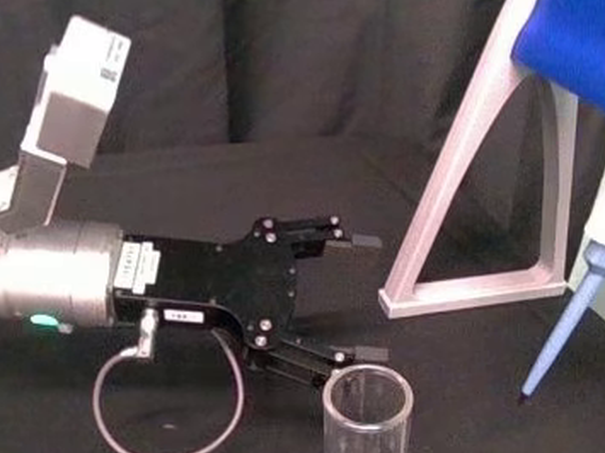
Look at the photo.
<question>Is point (437, 344) or point (196, 179) the nearer one?</question>
<answer>point (437, 344)</answer>
<question>What's the distance from my viewpoint to point (346, 97)? Give it in centimeters.</question>
<answer>about 81.3 centimeters</answer>
<question>How far would I have to move to get from point (314, 447) to point (518, 225) in a straight line? Give it in centimeters.</question>
<answer>about 59.1 centimeters</answer>
<question>If you measured from the camera, would point (50, 310) or point (314, 447) be closer?</question>
<answer>point (50, 310)</answer>
<question>camera to point (518, 225) longer than camera to point (60, 300)?</question>
<answer>yes</answer>
<question>What's the distance between point (60, 300) and point (50, 310)? Give it in centimeters.</question>
<answer>about 0.9 centimeters</answer>
